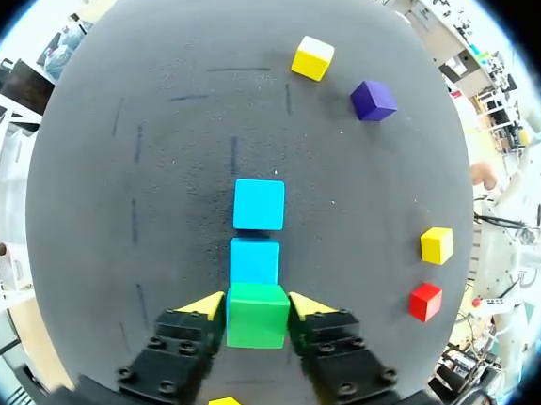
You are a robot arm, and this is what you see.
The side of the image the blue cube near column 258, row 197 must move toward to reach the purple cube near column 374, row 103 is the right.
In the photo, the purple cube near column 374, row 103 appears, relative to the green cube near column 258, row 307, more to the right.
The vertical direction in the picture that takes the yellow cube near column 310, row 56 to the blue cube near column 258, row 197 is down.
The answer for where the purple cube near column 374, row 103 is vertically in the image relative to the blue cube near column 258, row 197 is up.
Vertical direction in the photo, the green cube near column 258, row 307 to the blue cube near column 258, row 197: up.
